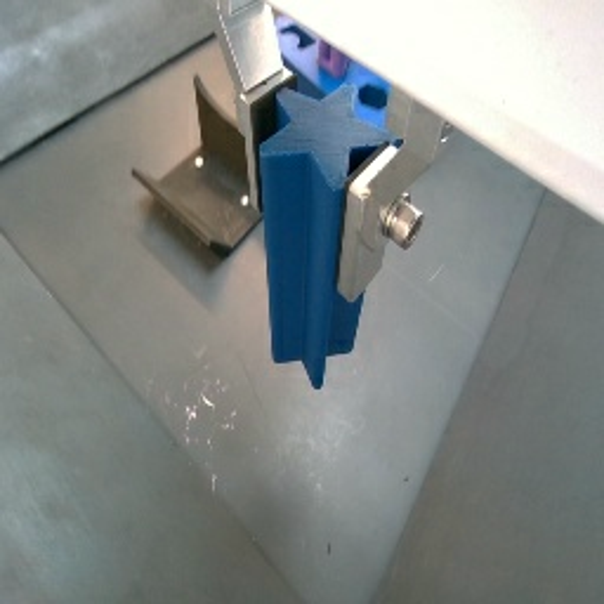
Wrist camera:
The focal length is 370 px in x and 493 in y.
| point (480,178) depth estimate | 48.0 centimetres |
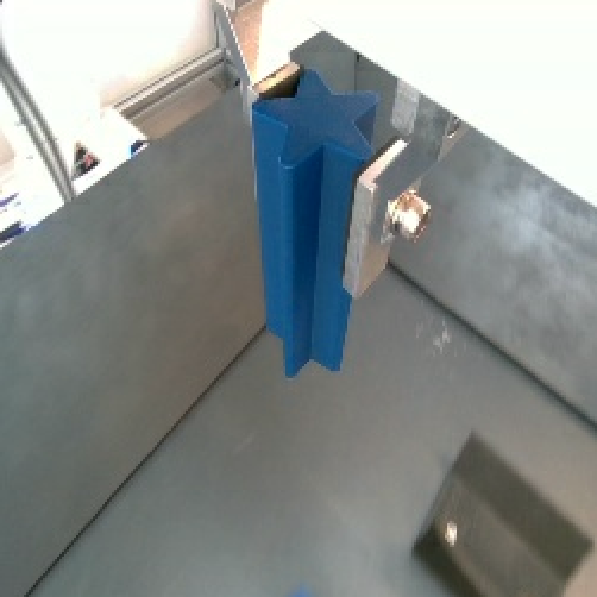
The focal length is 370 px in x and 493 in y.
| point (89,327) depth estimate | 36.8 centimetres |
